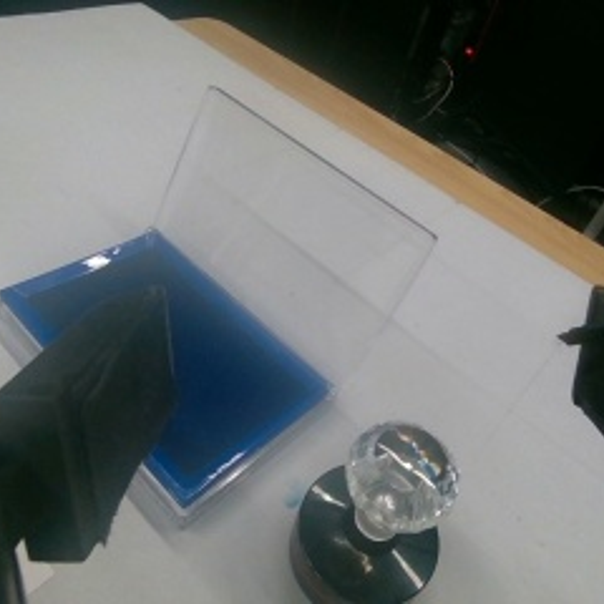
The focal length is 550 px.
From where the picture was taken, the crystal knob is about 0.16 meters away.
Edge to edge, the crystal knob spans 0.03 meters.
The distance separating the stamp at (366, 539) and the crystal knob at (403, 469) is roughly 0.04 meters.
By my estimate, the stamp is 0.19 meters from the camera.
